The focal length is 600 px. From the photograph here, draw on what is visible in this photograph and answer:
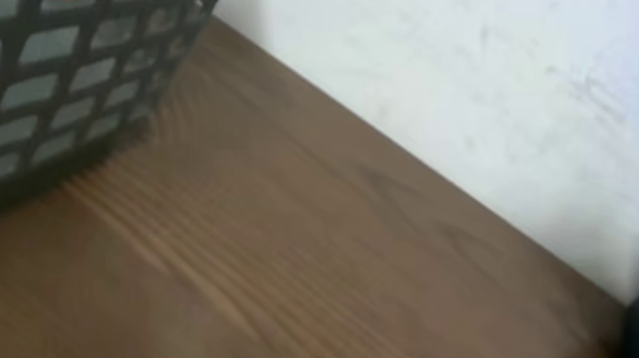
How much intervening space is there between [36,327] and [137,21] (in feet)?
0.468

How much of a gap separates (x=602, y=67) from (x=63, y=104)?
469mm

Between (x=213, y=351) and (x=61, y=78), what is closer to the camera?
(x=61, y=78)

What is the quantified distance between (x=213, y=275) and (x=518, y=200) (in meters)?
0.377

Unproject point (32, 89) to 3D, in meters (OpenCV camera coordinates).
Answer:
(-0.108, -0.034, 0.221)

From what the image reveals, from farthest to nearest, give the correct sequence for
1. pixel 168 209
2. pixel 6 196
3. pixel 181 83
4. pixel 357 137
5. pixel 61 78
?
pixel 357 137, pixel 181 83, pixel 168 209, pixel 6 196, pixel 61 78

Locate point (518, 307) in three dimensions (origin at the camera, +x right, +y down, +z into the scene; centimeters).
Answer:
(16.2, 10.6, 49.8)

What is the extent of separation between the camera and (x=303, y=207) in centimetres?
44.4

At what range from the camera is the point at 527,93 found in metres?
0.574

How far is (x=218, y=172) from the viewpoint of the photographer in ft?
1.381

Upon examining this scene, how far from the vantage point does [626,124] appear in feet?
1.832

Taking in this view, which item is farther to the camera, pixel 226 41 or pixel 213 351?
pixel 226 41

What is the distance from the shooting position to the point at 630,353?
0.511m

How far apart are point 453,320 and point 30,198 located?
0.965 ft

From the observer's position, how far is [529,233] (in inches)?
24.47

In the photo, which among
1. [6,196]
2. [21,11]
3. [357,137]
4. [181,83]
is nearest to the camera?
[21,11]

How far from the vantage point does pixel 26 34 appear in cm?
19.4

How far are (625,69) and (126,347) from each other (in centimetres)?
47.9

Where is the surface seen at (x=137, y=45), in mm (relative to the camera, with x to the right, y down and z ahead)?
(-83, -60, 270)

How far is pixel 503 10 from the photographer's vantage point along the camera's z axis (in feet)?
1.824

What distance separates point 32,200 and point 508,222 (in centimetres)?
46.4

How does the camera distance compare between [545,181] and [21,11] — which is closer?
[21,11]

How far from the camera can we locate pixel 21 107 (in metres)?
0.224
